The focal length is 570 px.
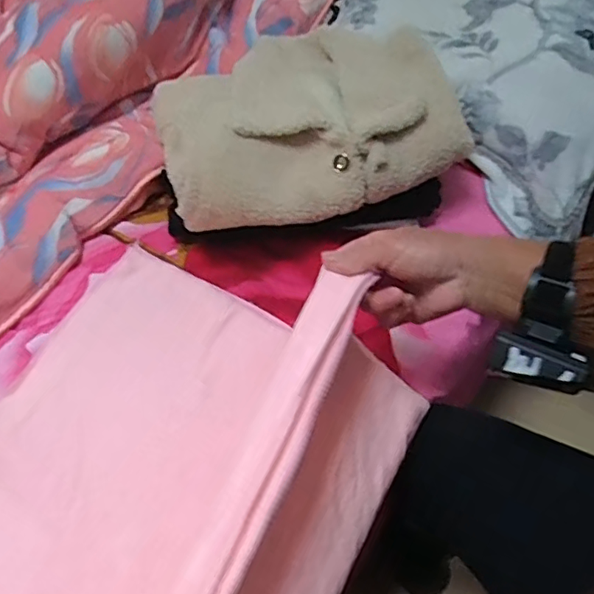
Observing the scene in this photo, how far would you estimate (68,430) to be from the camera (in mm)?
564

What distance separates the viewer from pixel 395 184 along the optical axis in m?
0.648

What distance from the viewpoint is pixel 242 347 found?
2.006 feet

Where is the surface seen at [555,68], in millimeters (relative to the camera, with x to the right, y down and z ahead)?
(326, -288, 718)

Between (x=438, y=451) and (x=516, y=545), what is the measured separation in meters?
0.110

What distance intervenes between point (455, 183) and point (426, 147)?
0.121 m

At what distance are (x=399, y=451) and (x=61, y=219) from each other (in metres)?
0.477

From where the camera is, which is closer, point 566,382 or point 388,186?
point 566,382

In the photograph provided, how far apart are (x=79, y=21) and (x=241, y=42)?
0.730ft

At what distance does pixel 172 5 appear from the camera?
2.526ft

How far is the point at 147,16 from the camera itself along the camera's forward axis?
0.745 meters

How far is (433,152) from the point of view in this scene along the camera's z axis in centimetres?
65.9

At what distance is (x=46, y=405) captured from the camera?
0.580 meters

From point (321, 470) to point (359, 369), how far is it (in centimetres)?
10.5

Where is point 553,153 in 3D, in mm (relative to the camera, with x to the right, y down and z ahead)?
(323, -180, 715)

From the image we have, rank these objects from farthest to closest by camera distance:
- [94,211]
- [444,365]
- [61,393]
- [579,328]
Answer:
[94,211]
[444,365]
[61,393]
[579,328]

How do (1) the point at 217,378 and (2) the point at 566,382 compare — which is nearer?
(2) the point at 566,382

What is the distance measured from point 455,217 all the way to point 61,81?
534mm

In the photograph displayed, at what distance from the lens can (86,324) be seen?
63.9cm

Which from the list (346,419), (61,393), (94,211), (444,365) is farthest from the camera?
(94,211)

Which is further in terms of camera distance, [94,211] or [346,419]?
[94,211]

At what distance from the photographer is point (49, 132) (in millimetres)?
751

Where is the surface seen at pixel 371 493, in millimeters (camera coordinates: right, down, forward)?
(68, 178, 517)
